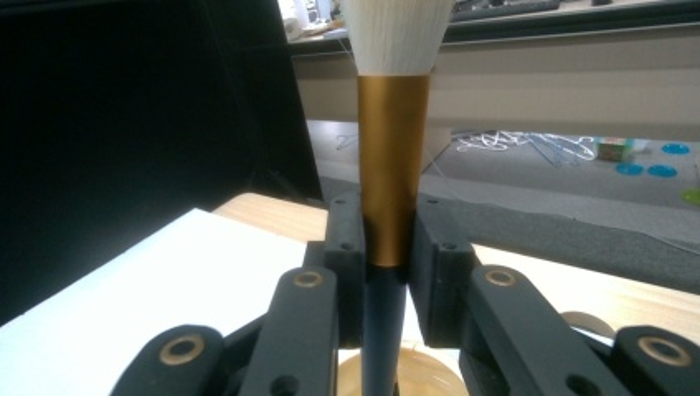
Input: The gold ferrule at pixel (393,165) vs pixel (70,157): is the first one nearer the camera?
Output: Yes.
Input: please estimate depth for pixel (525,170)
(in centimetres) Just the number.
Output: 182.3
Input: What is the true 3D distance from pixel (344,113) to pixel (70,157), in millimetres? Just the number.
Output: 1246
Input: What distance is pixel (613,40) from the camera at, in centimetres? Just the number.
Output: 115.9
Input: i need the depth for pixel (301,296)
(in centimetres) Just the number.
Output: 6.5
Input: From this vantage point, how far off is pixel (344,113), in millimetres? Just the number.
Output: 1869
